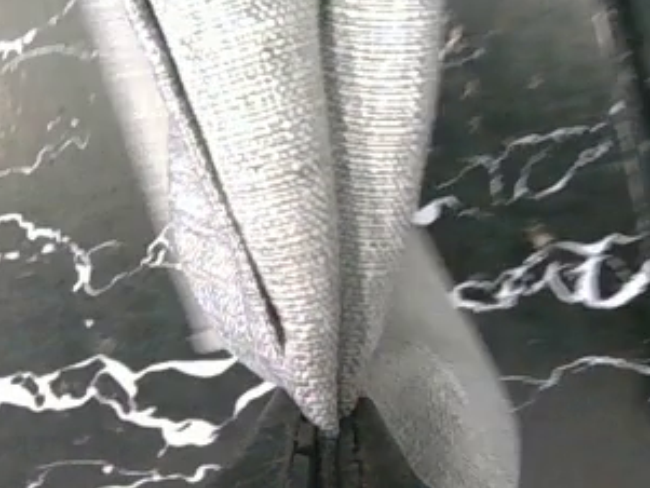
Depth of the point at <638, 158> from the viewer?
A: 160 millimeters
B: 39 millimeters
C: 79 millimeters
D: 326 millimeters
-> D
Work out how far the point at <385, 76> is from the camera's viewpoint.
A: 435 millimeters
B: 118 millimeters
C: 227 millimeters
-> B
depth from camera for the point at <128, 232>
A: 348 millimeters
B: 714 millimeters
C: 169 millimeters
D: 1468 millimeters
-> A
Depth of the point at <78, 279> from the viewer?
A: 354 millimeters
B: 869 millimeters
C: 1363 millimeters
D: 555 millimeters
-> A
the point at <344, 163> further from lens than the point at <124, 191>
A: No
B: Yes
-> A
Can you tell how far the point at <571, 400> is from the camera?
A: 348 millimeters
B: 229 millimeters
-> A
